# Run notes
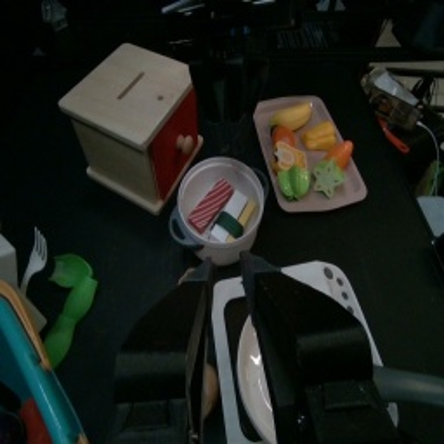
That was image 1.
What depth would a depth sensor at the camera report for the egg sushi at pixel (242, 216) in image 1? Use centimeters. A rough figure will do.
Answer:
39
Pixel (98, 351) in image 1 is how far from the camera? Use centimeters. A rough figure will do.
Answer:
34
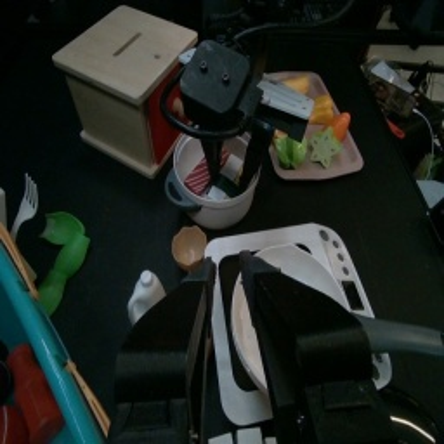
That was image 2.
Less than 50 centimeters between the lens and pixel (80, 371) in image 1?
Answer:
Yes
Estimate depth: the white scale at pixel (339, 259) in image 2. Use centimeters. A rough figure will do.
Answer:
36
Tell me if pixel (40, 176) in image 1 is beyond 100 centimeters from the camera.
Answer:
No
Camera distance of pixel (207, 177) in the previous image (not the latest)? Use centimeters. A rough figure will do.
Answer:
41
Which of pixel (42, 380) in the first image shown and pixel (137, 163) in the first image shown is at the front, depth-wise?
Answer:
pixel (42, 380) in the first image shown
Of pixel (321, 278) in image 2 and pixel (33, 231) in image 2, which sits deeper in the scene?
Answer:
pixel (33, 231) in image 2
